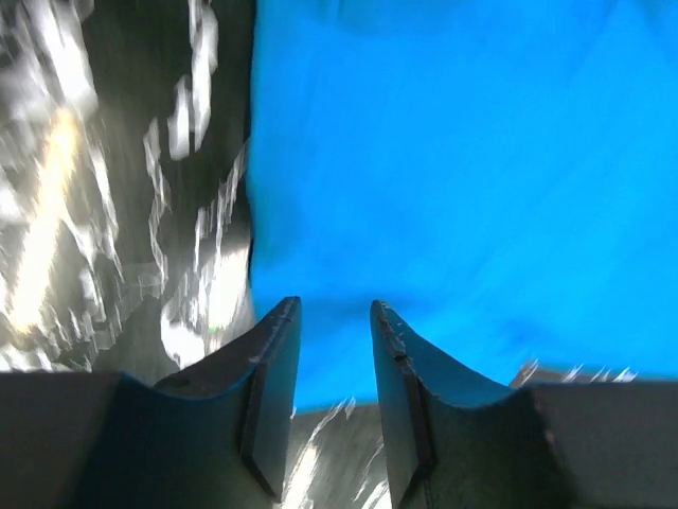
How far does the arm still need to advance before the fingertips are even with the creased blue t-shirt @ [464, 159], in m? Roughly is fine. 0.12 meters along the approach axis.
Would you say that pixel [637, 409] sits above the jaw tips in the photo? No.
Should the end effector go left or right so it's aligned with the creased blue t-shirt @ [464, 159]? Right, judging by the image.
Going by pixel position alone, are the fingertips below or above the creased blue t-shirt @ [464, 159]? In the photo, the fingertips are below the creased blue t-shirt @ [464, 159].
